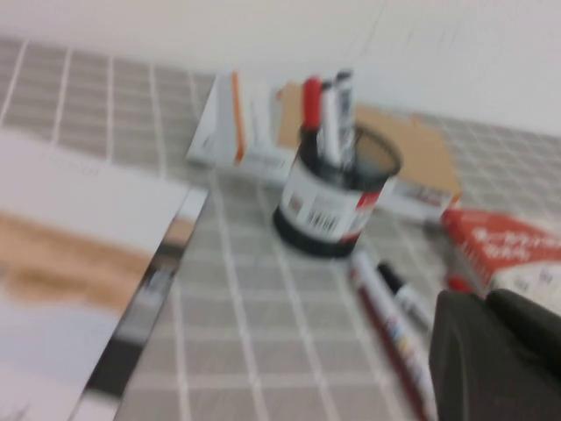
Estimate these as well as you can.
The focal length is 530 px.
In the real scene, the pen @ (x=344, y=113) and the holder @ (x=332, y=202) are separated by 7.2 centimeters, point to point.
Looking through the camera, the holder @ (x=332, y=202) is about 42.5 centimeters away.
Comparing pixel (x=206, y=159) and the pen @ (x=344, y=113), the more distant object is pixel (x=206, y=159).
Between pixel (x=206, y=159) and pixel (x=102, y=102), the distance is 13.6 centimeters.
